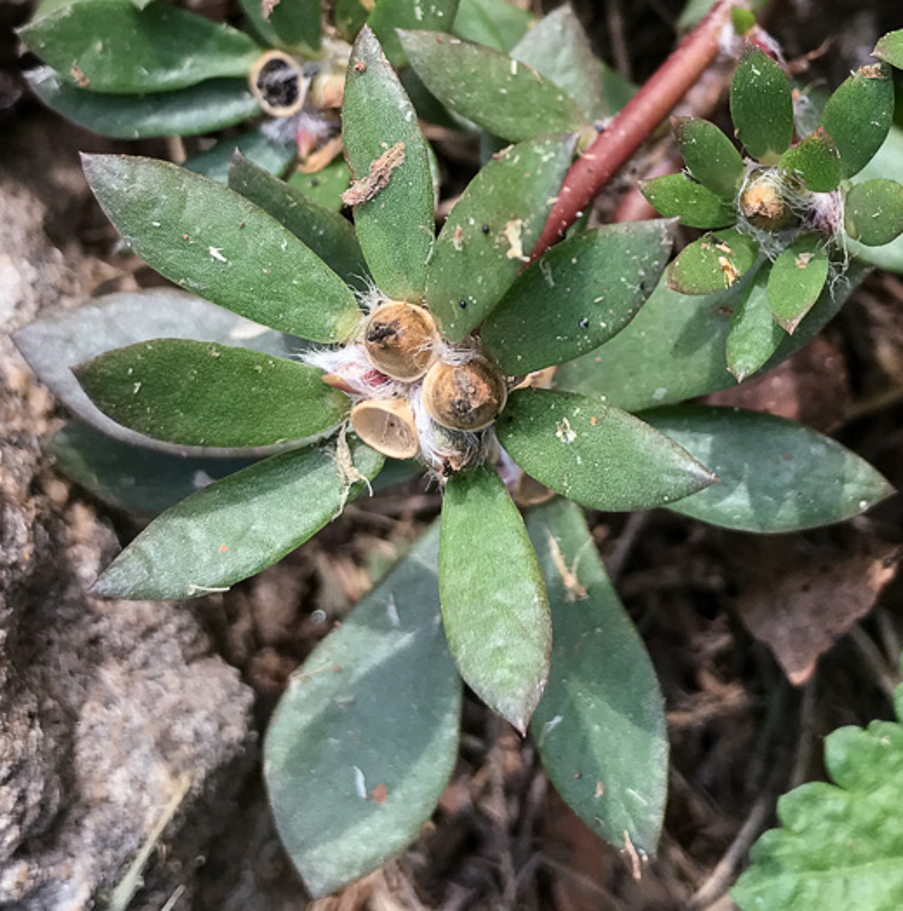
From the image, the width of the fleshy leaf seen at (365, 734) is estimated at 0.4 inches.
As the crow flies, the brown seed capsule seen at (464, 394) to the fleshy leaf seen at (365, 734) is 0.9 inches.
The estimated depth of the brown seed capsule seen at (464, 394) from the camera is 2.8 inches.
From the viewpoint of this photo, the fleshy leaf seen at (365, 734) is 3.3 inches away.
